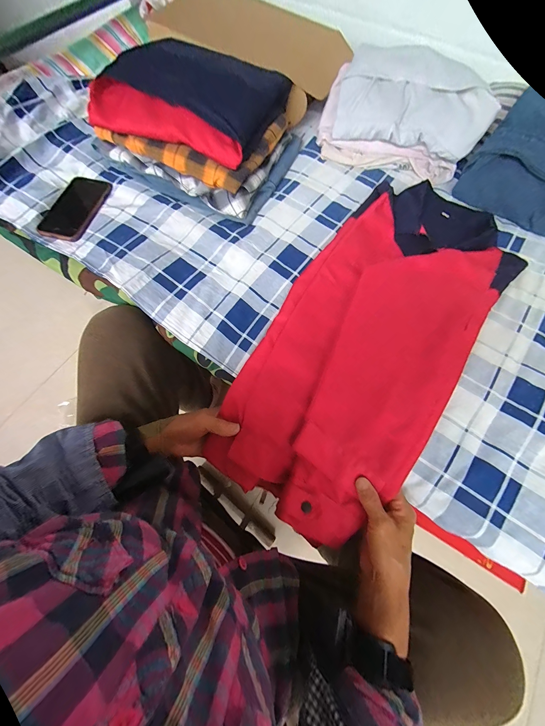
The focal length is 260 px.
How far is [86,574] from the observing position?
20.2 cm

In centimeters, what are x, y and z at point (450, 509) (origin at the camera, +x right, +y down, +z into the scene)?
(24.9, 20.5, 36.5)

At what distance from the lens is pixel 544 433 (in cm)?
37.9

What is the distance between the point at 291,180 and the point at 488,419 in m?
0.586

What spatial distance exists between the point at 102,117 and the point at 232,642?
31.76 inches

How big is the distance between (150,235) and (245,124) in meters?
0.299

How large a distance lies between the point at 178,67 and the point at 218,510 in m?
1.023

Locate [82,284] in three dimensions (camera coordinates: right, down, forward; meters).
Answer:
(-0.350, -0.145, 0.481)

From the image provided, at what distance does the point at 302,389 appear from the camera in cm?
39.6

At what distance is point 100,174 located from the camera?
575 mm

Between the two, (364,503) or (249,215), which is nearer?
(364,503)

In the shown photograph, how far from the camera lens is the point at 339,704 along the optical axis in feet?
0.864

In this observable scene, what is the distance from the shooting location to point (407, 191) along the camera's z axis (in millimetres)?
547

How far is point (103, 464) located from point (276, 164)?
654mm

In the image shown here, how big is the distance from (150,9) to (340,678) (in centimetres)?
139.3

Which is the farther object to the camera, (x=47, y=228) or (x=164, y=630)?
(x=47, y=228)

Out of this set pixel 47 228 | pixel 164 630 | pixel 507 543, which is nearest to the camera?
pixel 164 630

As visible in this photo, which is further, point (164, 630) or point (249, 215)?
point (249, 215)

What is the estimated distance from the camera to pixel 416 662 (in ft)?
1.092

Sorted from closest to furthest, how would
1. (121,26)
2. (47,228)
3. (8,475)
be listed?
1. (8,475)
2. (47,228)
3. (121,26)

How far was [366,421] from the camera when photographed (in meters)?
0.374

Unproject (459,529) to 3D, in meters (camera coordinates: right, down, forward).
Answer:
(0.260, 0.232, 0.364)

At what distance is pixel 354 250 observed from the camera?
46.7 cm
